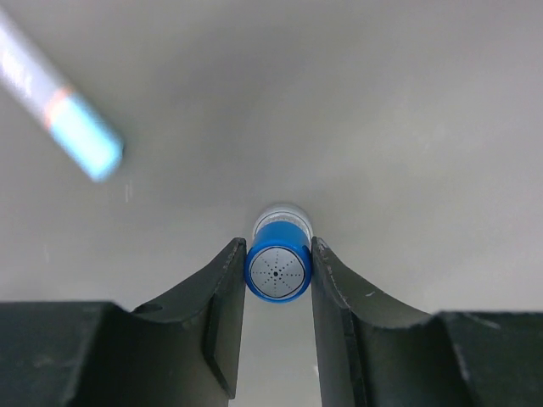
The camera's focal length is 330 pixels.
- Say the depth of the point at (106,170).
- 19.4 centimeters
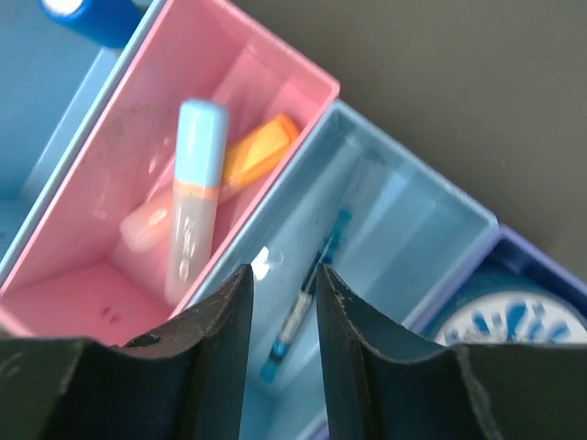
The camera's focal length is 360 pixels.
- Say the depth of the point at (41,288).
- 18.0 centimeters
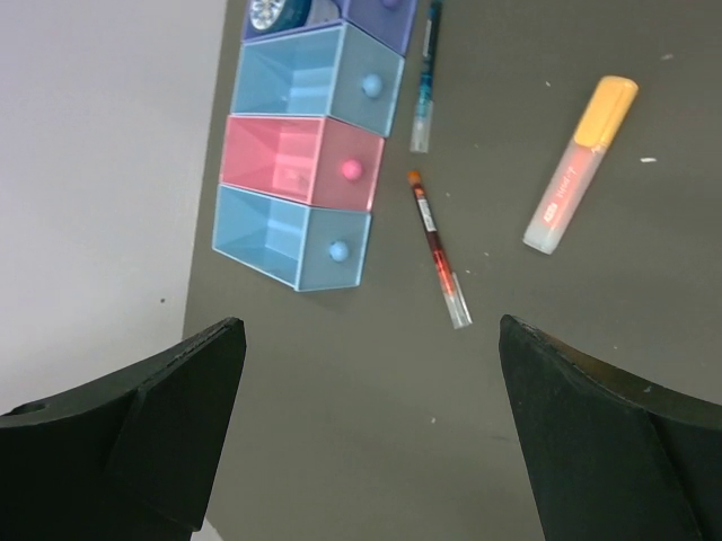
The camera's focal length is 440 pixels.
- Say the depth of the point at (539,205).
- 30.5 centimeters
